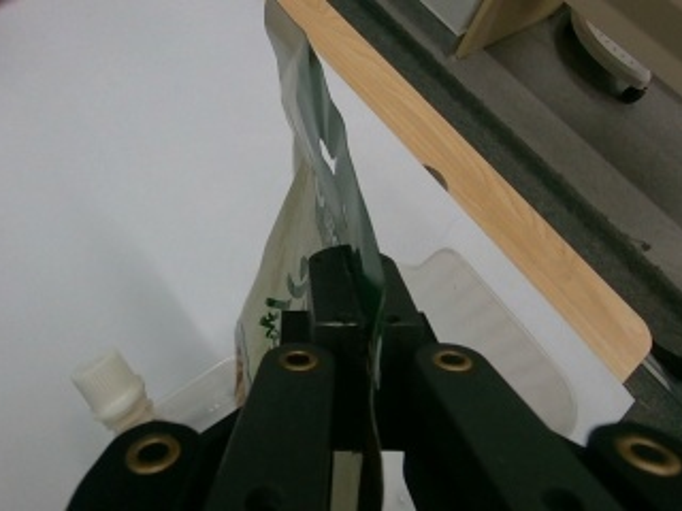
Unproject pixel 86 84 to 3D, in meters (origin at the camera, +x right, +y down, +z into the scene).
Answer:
(-0.227, -0.153, 0.395)

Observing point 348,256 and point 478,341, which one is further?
point 478,341

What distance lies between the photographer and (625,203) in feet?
4.654

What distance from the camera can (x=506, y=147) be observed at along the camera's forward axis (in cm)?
140.7

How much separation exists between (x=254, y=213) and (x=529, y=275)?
0.858ft

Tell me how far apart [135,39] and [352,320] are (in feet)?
1.512

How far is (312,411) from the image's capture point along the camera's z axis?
0.061m

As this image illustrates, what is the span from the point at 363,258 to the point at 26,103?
40.4cm

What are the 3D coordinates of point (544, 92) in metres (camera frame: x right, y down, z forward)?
(0.665, -0.536, 1.569)

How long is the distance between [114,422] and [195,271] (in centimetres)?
20.3

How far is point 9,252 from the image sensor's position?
0.310 metres

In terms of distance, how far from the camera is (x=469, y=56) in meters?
1.570

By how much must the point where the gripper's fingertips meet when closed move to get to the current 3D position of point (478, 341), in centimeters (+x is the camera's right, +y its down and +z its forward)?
(9.2, 5.2, 20.9)

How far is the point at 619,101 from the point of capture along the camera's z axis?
1.641 metres

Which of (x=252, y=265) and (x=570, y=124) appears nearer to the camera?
(x=252, y=265)

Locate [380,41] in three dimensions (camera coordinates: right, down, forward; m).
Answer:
(0.124, -0.690, 1.500)

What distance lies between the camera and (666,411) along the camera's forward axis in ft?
3.750

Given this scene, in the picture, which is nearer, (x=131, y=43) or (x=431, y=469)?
(x=431, y=469)

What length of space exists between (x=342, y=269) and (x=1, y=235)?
0.323 metres

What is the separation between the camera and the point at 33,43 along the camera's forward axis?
40.0cm

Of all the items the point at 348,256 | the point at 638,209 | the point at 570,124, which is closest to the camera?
the point at 348,256

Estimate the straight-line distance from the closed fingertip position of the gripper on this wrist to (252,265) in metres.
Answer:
0.252

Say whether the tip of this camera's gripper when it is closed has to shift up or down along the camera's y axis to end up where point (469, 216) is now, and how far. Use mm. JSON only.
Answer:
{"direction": "up", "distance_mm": 43}

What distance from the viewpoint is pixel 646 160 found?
1.529 m

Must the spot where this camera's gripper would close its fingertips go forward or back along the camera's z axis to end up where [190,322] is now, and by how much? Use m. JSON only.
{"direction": "forward", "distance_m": 0.210}

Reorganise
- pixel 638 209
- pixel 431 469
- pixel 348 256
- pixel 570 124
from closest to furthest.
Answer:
pixel 431 469
pixel 348 256
pixel 638 209
pixel 570 124

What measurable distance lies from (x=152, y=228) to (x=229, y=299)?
83 mm
